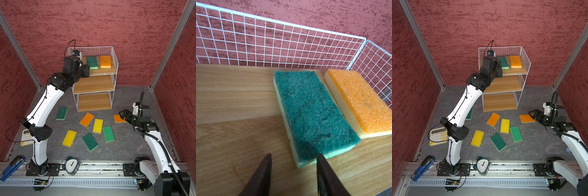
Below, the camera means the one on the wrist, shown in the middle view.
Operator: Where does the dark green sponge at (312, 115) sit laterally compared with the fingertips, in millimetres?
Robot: right by 21
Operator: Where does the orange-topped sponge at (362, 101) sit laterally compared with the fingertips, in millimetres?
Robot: right by 102
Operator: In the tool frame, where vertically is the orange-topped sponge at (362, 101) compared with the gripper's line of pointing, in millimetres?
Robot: up by 10
